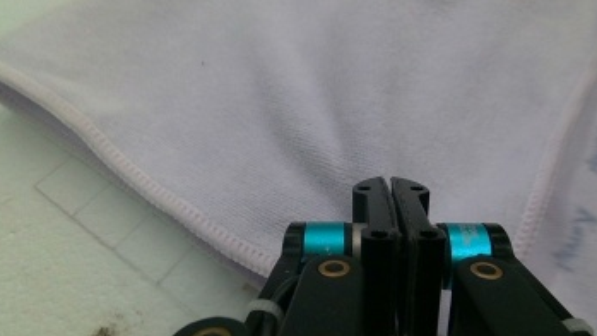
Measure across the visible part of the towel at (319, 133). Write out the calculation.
Real size ≈ 23.0 cm
Edge pixels: (60, 133), (579, 133)
Apparent size = 579 - 60 = 519 px
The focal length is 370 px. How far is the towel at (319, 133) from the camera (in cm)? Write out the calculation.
Distance = focal length × real size / apparent size = 370 × 23.0 / 519 = 16.4 cm
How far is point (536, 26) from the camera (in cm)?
20.3
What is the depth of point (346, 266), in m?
0.07
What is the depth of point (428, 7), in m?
0.20
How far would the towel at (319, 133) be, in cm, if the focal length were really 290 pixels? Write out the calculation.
Distance = focal length × real size / apparent size = 290 × 23.0 / 519 = 12.9 cm
